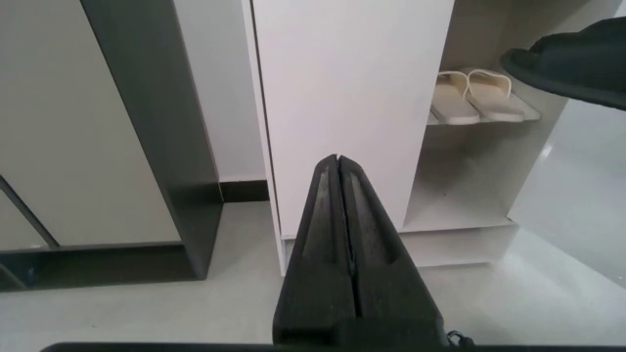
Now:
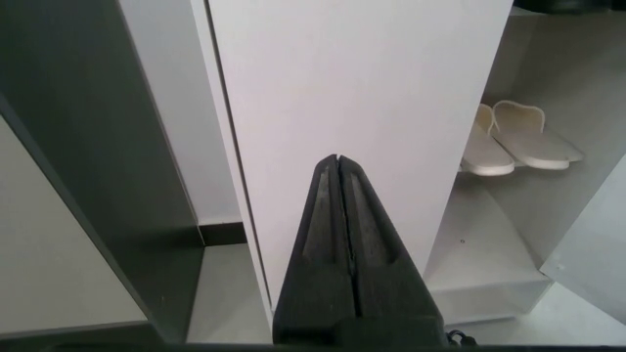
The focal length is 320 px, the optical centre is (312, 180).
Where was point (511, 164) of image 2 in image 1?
[476, 116]
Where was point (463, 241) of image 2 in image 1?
[444, 194]
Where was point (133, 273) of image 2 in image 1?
[172, 198]
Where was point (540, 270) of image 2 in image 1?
[507, 216]
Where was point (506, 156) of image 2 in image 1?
[474, 112]
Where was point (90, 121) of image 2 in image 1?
[148, 72]
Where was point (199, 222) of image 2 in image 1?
[219, 179]
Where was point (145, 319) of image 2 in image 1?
[178, 241]
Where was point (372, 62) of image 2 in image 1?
[359, 21]
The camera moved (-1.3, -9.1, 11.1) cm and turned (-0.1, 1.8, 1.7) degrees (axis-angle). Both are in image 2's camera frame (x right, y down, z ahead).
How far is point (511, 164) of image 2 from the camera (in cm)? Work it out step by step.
Match in image 1: (476, 116)
Lens distortion: small
With the camera's turn undone = (476, 116) rotated by (0.1, -1.8, -1.7) degrees = (462, 112)
Parallax in y = 112 - 164 = -52 px
Pixels from centre = 112 - 180 = -68 px
Depth = (focal length · move down - pixels from centre · move ahead) / parallax = (320 · (-9.1) - (-68) · 11.1) / (-52) = (-2912 - (-754.8)) / (-52) = -2157.2 / (-52) = 41.5 cm
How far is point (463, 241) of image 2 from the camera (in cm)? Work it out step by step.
Match in image 1: (444, 194)
Lens distortion: small
With the camera's turn undone = (444, 194) rotated by (0.1, -1.8, -1.7) degrees = (433, 190)
Parallax in y = 190 - 241 = -51 px
Pixels from centre = 190 - 180 = 10 px
Depth = (focal length · move down - pixels from centre · move ahead) / parallax = (320 · (-9.1) - 10 · 11.1) / (-51) = (-2912 - 111) / (-51) = -3023 / (-51) = 59.3 cm
